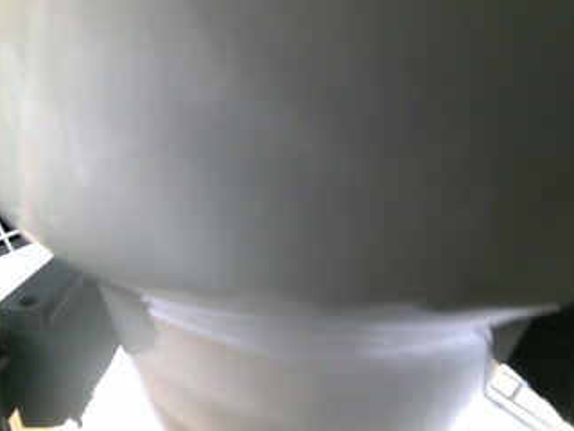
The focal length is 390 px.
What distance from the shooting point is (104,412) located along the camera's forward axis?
1.142ft

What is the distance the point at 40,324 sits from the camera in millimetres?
62

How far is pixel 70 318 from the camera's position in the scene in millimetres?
68

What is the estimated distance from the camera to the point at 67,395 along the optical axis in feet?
0.224

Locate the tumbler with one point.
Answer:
[313, 153]
